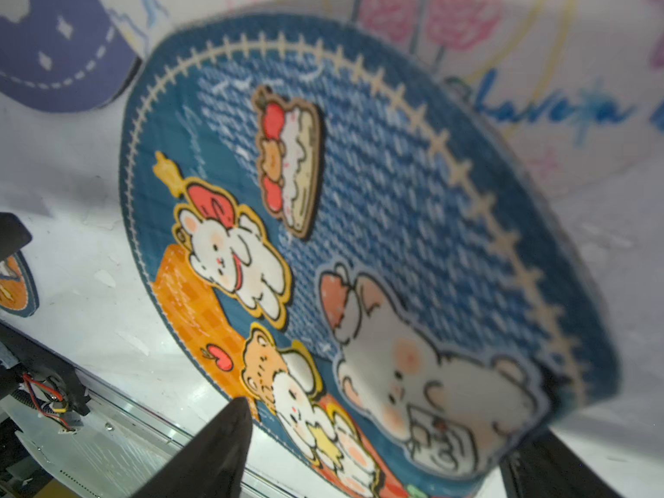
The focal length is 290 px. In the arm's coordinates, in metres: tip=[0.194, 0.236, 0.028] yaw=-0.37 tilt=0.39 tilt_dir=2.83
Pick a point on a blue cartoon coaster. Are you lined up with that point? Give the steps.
Blue cartoon coaster: at (43, 43)
Going straight down, the gripper lands at: (387, 371)
Gap right in the picture ≈ -0.123 m
Gap up in the picture ≈ 0.099 m
Picture right, in the arm's axes = (cos(yaw), sin(yaw)) = (cos(-0.37), sin(-0.37)) = (0.932, -0.362)
Picture up, in the arm's axes = (-sin(yaw), cos(yaw)) = (0.362, 0.932)
Move = gap right × picture right + gap up × picture up = -0.123 × (0.932, -0.362) + 0.099 × (0.362, 0.932) = (-0.079, 0.137) m
Target = tip + move = (0.194, 0.236) + (-0.079, 0.137) = (0.115, 0.373) m
Length of the move = √((-0.079)² + 0.137²) = 0.158 m
Lined up (within 0.02 m)? 0.158 ≥ 0.02, so no
